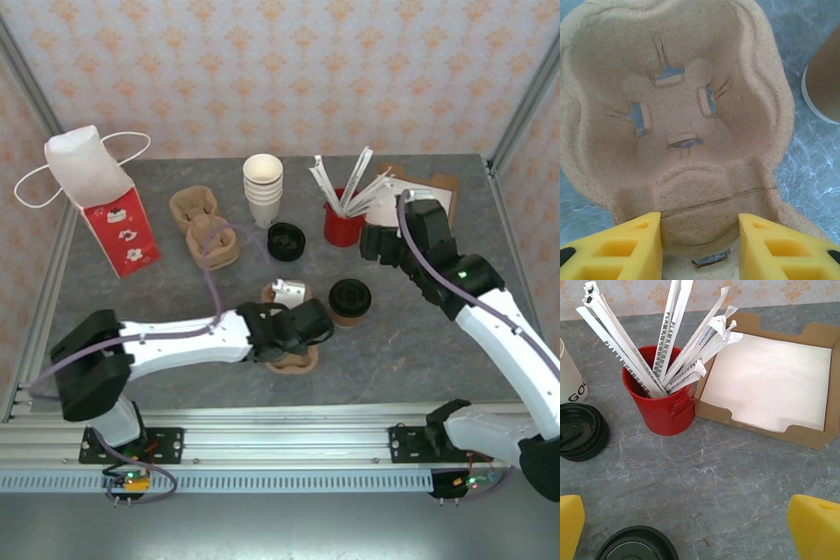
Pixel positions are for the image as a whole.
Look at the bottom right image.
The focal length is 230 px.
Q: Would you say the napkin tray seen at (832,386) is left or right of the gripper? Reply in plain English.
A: To grasp the napkin tray seen at (832,386), the jaws have to slide right.
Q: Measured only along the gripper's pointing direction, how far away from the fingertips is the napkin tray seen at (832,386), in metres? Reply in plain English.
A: Ignoring sideways offset, the napkin tray seen at (832,386) is ahead of the fingertips along the tool axis by 0.294 m.
